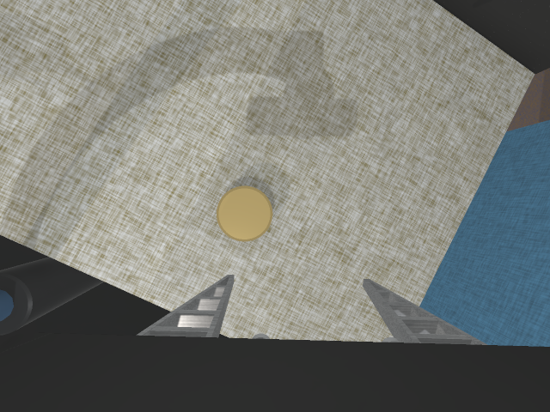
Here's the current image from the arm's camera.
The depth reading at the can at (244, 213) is 32.2 cm.
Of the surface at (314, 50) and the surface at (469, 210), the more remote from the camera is the surface at (469, 210).
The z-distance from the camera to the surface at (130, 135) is 33.4 cm.
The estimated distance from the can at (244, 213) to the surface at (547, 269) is 53.6 cm.
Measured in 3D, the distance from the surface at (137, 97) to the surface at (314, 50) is 30.0 cm.
